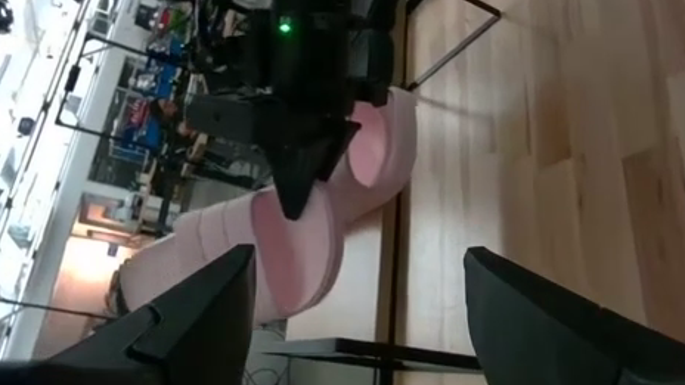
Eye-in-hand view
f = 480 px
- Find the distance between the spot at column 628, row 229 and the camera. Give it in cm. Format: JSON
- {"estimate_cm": 37.2}
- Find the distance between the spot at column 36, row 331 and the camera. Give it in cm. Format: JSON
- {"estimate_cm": 360.0}
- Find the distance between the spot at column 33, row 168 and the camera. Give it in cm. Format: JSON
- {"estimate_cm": 385.8}
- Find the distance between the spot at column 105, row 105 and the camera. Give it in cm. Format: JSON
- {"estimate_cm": 410.0}
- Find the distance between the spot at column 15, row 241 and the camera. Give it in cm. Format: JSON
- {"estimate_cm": 370.7}
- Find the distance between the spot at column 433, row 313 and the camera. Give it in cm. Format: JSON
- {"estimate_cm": 55.9}
